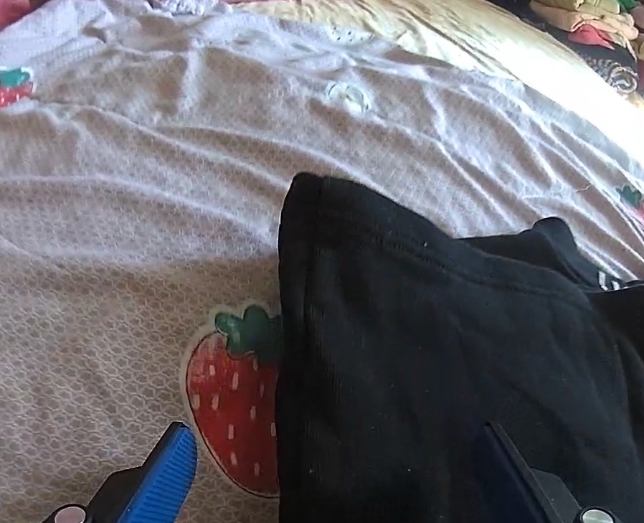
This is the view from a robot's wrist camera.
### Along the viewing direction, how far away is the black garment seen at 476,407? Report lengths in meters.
around 0.136 meters

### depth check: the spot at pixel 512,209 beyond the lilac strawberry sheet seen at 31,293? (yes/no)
yes

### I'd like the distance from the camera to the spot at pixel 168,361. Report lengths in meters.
around 0.144 meters

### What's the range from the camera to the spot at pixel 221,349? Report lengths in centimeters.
around 15.3 centimeters

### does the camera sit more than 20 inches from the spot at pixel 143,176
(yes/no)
no

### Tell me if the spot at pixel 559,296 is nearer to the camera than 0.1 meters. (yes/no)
no

